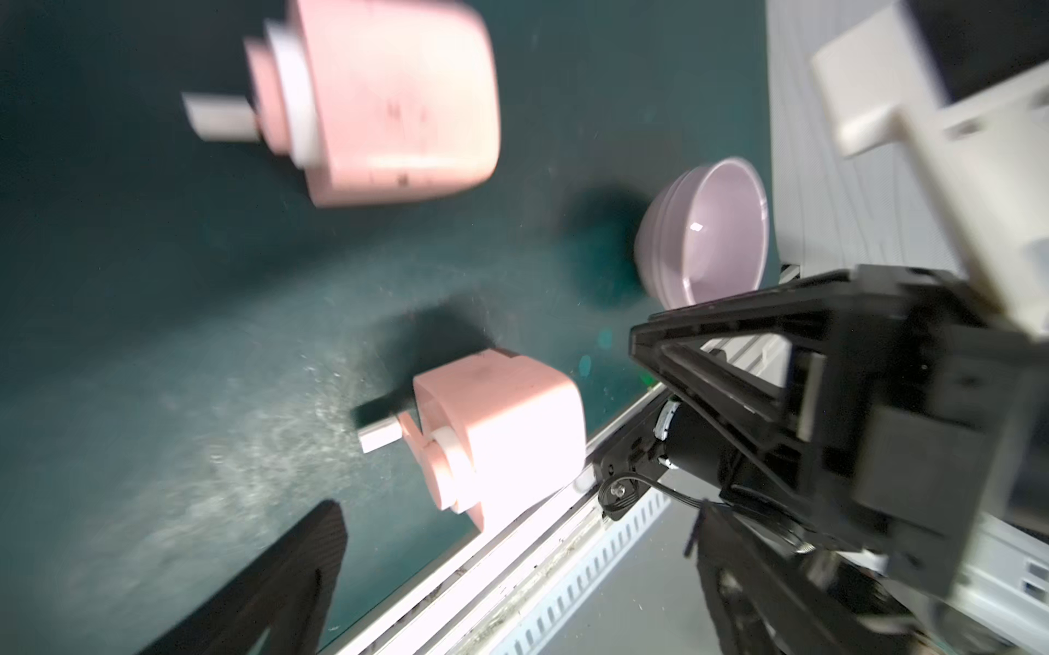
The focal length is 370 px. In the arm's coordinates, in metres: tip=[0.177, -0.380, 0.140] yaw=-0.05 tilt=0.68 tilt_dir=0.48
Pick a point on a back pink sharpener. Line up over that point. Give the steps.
Back pink sharpener: at (497, 446)
Where the gripper would land: (384, 391)
Gap right in the picture ≈ 0.026 m
Gap up in the picture ≈ -0.008 m
Picture right, in the arm's axes = (cos(yaw), sin(yaw)) = (cos(-0.05), sin(-0.05)) = (0.999, -0.050)
Picture up, in the arm's axes = (-sin(yaw), cos(yaw)) = (0.050, 0.999)
Move = gap right · picture right + gap up · picture up = 0.026 · (0.999, -0.050) + (-0.008) · (0.050, 0.999) = (0.026, -0.009) m
New position = tip + move = (0.177, -0.380) + (0.026, -0.009) = (0.203, -0.389) m
Distance to move = √(0.026² + (-0.009)²) = 0.028 m
Lined up already (within 0.02 m)? 0.028 ≥ 0.02, so no
